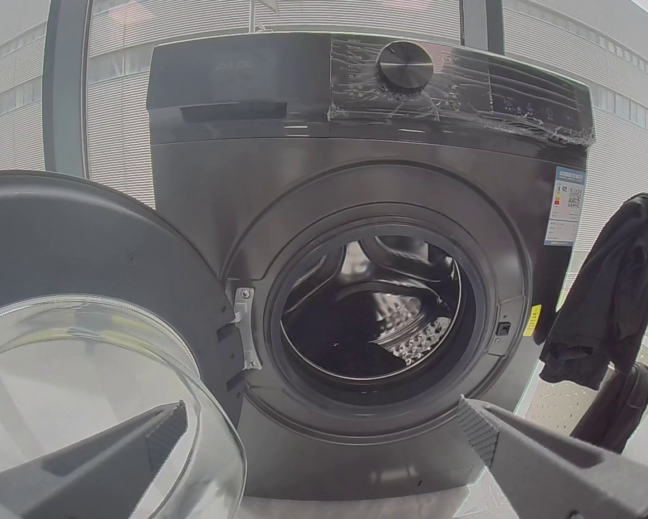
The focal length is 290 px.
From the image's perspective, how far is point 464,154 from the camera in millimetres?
312

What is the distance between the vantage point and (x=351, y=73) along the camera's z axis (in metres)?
0.278

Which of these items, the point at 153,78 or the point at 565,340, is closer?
the point at 153,78

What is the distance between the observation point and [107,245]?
18.5 cm

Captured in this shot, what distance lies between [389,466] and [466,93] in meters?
0.628

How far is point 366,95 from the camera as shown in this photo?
0.282m

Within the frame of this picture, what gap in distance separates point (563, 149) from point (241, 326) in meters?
0.503

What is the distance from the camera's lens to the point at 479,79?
28.3cm

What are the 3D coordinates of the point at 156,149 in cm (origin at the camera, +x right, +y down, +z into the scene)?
(-19.9, -13.1, 30.0)

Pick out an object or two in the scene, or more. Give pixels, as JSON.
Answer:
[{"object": "door", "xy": [4, 333]}]

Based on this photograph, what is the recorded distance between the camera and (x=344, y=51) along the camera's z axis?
0.275 metres

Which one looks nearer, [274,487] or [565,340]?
[565,340]

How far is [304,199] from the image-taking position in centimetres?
33.0

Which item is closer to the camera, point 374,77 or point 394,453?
point 374,77

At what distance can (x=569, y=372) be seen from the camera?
37.0cm

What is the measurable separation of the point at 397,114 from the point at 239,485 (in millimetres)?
415

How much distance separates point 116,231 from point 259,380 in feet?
1.033

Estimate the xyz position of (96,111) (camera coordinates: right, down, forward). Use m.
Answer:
(-0.857, -0.563, 0.835)
